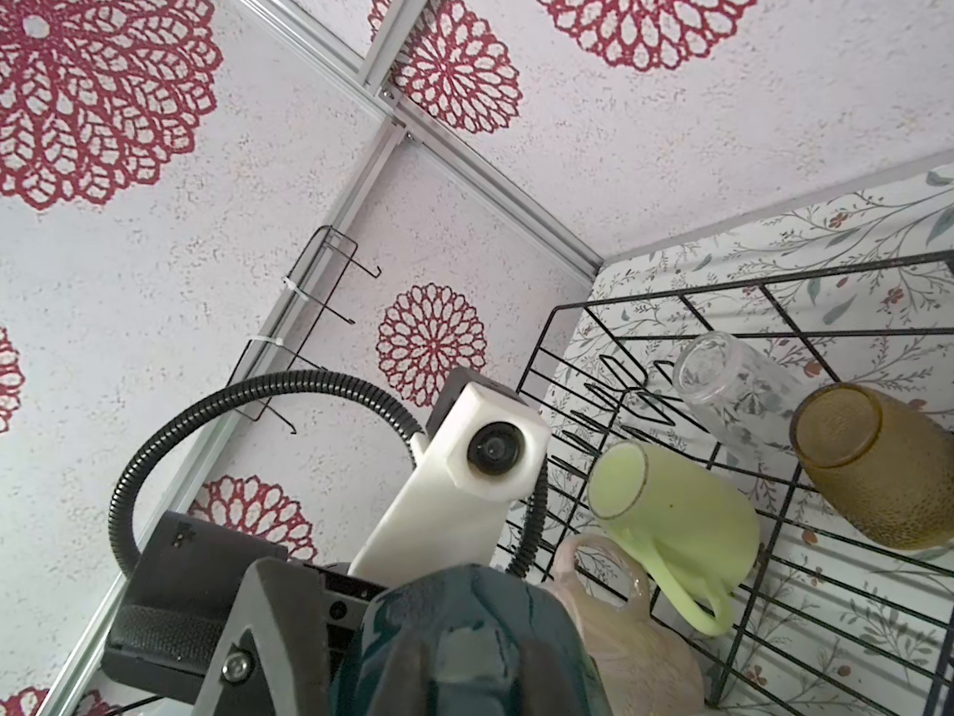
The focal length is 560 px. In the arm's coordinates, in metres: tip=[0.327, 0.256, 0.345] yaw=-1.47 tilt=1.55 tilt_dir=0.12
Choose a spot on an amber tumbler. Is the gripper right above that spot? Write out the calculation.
Amber tumbler: pixel (889, 467)
Where the gripper would land: (469, 673)
Gap right in the picture ≈ 0.055 m
Gap up in the picture ≈ 0.164 m
Picture right, in the arm's axes = (cos(yaw), sin(yaw)) = (cos(-1.47), sin(-1.47)) = (0.101, -0.995)
Picture up, in the arm's axes = (-sin(yaw), cos(yaw)) = (0.995, 0.101)
Move = gap right · picture right + gap up · picture up = 0.055 · (0.101, -0.995) + 0.164 · (0.995, 0.101) = (0.169, -0.038) m
New position = tip + move = (0.327, 0.256) + (0.169, -0.038) = (0.496, 0.218) m
Distance to move = √(0.169² + (-0.038)²) = 0.173 m
Lined up (within 0.02 m)? 0.173 ≥ 0.02, so no
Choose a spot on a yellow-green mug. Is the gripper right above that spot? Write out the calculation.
Yellow-green mug: pixel (673, 512)
Where the gripper would land: (469, 673)
Gap right in the picture ≈ -0.056 m (as if seen from straight overhead; perspective puts the point's pixel right of the landing spot)
Gap up in the picture ≈ 0.216 m
Picture right, in the arm's axes = (cos(yaw), sin(yaw)) = (cos(-1.47), sin(-1.47)) = (0.101, -0.995)
Picture up, in the arm's axes = (-sin(yaw), cos(yaw)) = (0.995, 0.101)
Move = gap right · picture right + gap up · picture up = -0.056 · (0.101, -0.995) + 0.216 · (0.995, 0.101) = (0.209, 0.078) m
New position = tip + move = (0.327, 0.256) + (0.209, 0.078) = (0.536, 0.334) m
Distance to move = √(0.209² + 0.078²) = 0.223 m
Lined up (within 0.02 m)? 0.223 ≥ 0.02, so no
